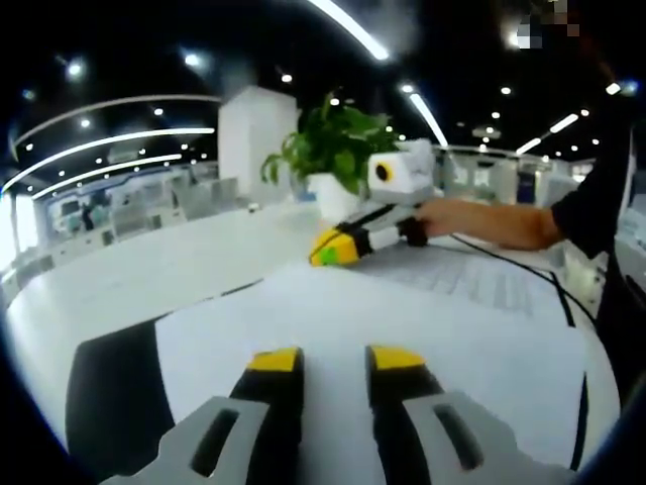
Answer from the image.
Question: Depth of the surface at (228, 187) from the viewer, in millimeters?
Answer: roughly 2009 mm

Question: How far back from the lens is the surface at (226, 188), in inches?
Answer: roughly 78.2 in

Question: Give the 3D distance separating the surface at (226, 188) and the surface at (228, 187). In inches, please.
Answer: roughly 1.2 in

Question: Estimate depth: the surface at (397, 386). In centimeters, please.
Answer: roughly 7.5 cm

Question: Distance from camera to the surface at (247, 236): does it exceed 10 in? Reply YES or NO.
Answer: YES

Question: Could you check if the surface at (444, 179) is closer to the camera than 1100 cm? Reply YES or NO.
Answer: YES

